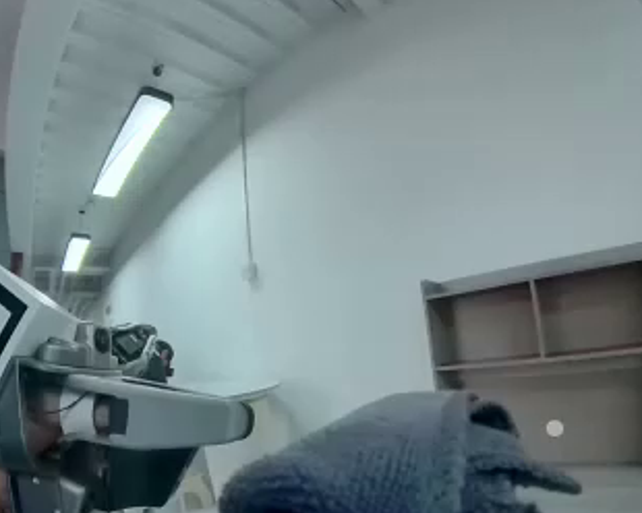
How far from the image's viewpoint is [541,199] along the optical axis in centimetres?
83.3

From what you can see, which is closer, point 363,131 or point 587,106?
point 587,106

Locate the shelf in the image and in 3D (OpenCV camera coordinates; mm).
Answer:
(601,352), at (661, 194, 538)

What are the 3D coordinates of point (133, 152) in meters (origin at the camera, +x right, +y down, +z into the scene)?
(-1.237, -0.730, 2.014)

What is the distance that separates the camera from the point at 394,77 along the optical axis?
1.31 m

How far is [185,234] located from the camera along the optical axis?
2466mm

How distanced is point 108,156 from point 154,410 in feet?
7.81

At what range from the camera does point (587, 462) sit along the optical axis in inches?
22.14

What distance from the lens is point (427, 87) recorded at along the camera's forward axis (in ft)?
3.90

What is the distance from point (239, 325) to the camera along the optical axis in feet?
5.88

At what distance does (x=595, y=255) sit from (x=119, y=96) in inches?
106.96

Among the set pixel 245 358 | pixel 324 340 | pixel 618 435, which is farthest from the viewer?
pixel 245 358

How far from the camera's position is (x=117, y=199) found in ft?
10.49

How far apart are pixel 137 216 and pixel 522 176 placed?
381.8 centimetres

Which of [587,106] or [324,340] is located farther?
[324,340]

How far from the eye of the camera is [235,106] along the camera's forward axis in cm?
224.0

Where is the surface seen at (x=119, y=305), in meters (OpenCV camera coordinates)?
(-2.649, 0.517, 3.823)

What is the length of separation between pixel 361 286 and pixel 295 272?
0.40 meters
